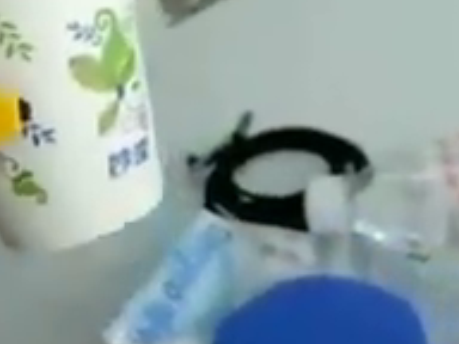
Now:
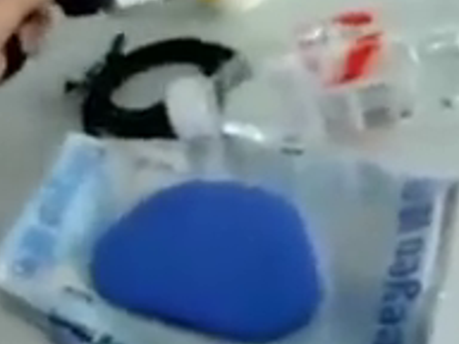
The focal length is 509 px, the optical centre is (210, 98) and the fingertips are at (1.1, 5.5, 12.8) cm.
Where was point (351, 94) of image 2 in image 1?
out of view
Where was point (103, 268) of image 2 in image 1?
out of view
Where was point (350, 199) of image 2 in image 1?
out of view
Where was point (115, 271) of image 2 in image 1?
out of view
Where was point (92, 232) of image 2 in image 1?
[215, 311]
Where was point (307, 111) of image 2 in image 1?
[436, 220]
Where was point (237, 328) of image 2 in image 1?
out of view
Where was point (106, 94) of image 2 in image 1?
[229, 173]
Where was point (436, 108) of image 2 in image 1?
out of view
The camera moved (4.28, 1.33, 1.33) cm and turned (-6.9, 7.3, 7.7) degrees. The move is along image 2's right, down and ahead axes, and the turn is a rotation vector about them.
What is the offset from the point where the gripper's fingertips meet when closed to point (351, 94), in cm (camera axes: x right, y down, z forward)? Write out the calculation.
Same point in image 1: out of view, so can't triangulate
Depth by eye ≈ 22.5 cm
Right of the camera ≈ 6.4 cm
Down from the camera ≈ -0.2 cm
Offset = (right, down, depth) − fingertips = (6.4, -0.2, 22.5) − (1.1, 5.5, 12.8) = (5.3, -5.7, 9.7) cm
Between the fingers? no
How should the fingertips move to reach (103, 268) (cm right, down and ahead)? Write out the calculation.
Same point in image 1: out of view, so can't triangulate
Depth by eye ≈ 22.7 cm
Right of the camera ≈ -5.0 cm
Down from the camera ≈ 8.1 cm
Offset = (right, down, depth) − fingertips = (-5.0, 8.1, 22.7) − (1.1, 5.5, 12.8) = (-6.1, 2.6, 9.9) cm
Between the fingers? no
